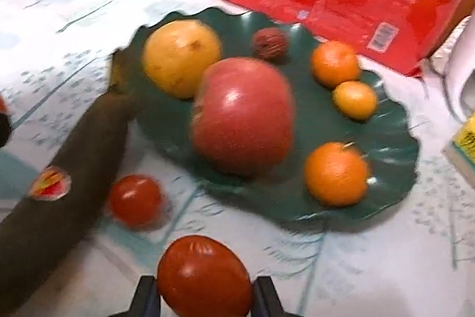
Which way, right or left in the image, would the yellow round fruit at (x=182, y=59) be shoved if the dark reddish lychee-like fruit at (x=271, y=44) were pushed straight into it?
left
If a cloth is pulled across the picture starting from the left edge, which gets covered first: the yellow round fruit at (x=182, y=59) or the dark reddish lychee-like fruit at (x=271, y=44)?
the yellow round fruit
